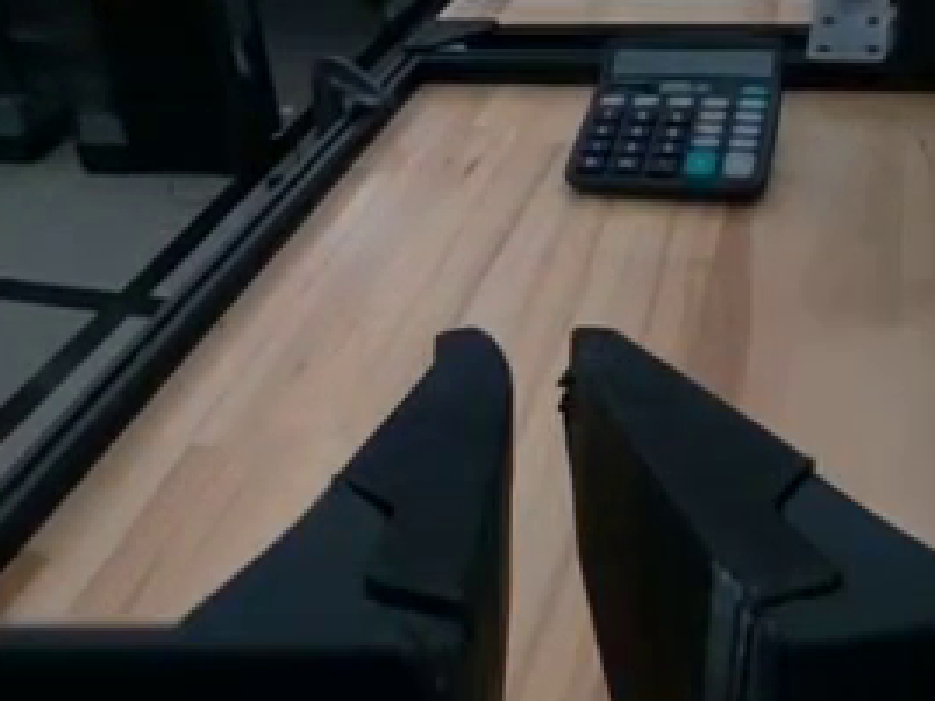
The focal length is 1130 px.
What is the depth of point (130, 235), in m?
2.529
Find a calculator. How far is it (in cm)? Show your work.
Location: (682, 113)
Edges: (586, 115), (774, 122)
Size in the image = sqrt((774 - 586)**2 + (122 - 115)**2) = 188 px
True size ~ 11.5 cm
Distance from the camera = focal length * true size / size in the image = 1130 * 11.5 / 188 = 69.1 cm
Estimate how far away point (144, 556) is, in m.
0.465
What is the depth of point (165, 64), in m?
2.637
